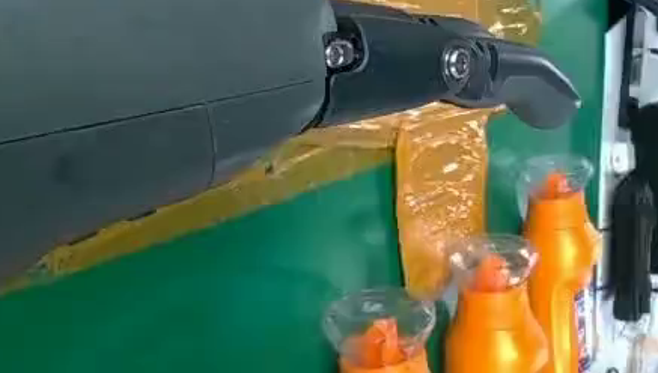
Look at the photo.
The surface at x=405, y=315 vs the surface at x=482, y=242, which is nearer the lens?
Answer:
the surface at x=405, y=315
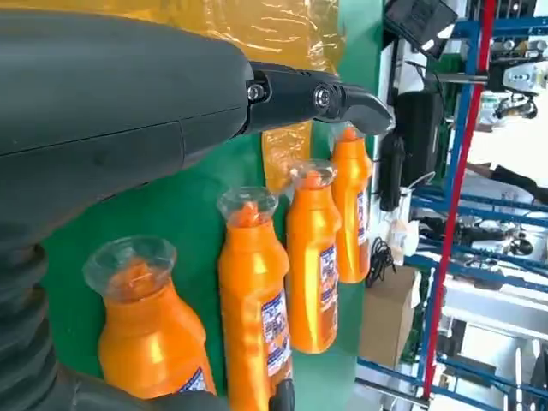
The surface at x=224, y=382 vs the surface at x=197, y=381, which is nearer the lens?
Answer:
the surface at x=197, y=381
